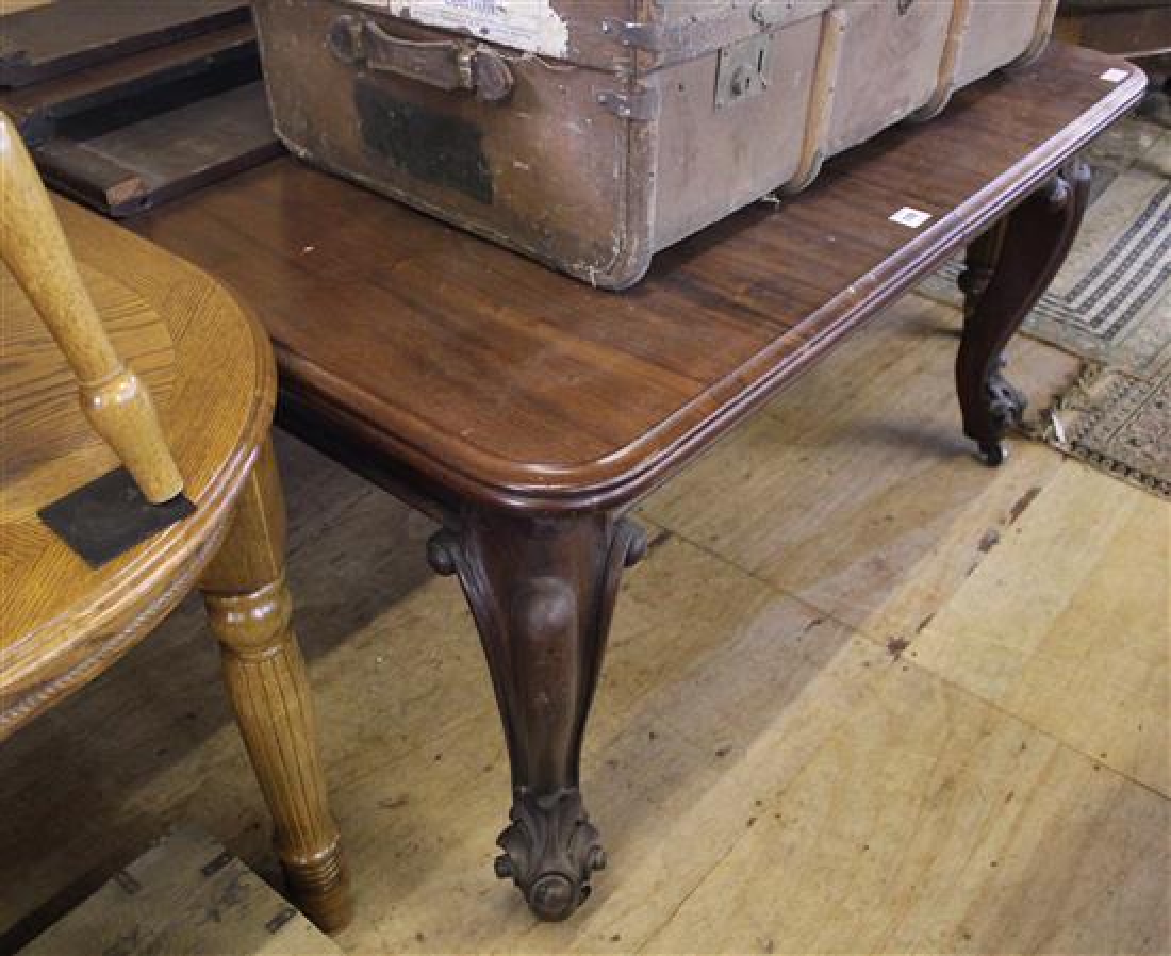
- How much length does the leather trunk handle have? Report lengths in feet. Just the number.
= 0.8
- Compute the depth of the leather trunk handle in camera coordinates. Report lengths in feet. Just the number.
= 7.0
